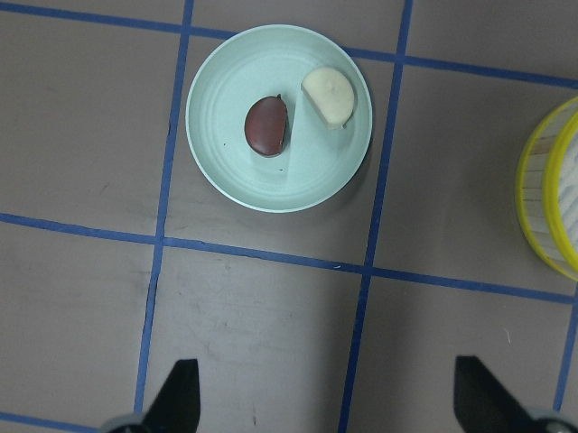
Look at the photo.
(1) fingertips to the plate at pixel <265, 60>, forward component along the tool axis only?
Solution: 12.7 inches
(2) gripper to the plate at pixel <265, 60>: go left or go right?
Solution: left
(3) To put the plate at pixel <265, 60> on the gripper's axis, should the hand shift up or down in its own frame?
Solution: up
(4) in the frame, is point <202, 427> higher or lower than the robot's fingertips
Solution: lower
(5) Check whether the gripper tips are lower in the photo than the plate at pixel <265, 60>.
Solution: yes
